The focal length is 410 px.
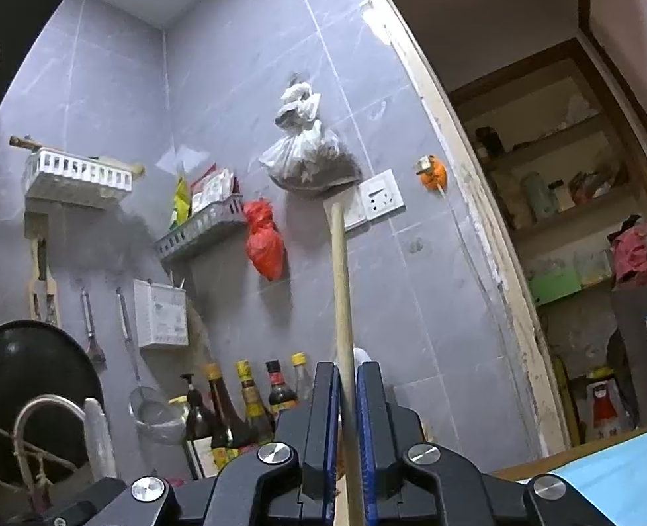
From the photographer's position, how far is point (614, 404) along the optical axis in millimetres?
1278

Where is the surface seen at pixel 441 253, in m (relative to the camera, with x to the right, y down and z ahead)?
(0.230, -0.020, 0.771)

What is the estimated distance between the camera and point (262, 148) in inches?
39.99

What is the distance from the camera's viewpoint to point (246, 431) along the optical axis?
30.00 inches

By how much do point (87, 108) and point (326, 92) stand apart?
26.63 inches

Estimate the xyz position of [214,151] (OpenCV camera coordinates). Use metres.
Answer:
(-0.313, -0.319, 1.108)

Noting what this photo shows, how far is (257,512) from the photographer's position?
0.064 metres

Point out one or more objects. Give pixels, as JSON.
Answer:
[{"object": "long pale wooden chopstick", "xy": [343, 304]}]

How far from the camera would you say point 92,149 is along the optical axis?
939 millimetres

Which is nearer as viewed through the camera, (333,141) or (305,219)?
(333,141)

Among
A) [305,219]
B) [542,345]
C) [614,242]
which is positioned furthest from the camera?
[614,242]

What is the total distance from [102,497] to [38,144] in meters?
0.829

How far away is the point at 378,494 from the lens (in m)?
0.071

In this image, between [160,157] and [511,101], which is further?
[511,101]

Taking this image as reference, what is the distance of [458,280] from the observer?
0.750 meters

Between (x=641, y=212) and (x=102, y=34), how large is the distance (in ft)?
7.948

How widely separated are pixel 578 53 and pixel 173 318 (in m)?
2.212

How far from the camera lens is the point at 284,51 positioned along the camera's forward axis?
1014 mm
